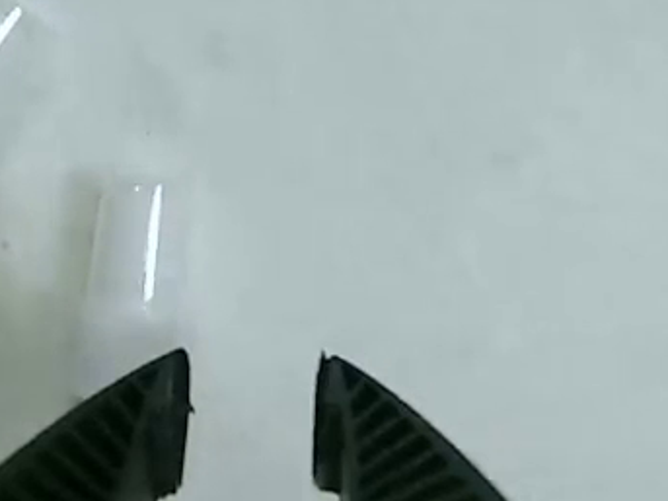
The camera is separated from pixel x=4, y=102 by 17.0cm.
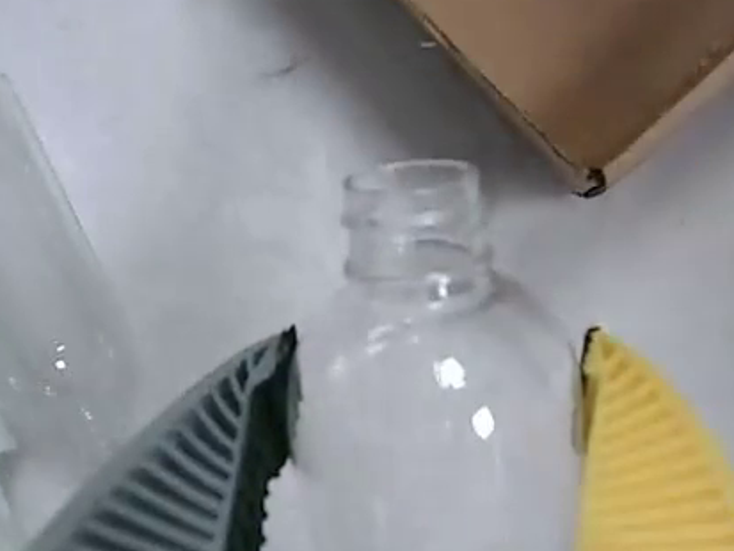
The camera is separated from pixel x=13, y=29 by 25.5cm.
